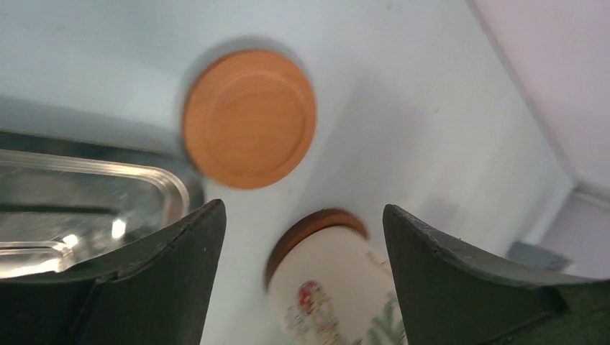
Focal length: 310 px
Q1. With pixel x increasing to the right, is the image centre's x minus the grey metal tray located at 92,195's x-coordinate negative or positive?
Options: negative | positive
A1. positive

Q2. When adding a border on one side to centre the grey metal tray located at 92,195, which side is left without a border, right or left?
Options: right | left
A2. right

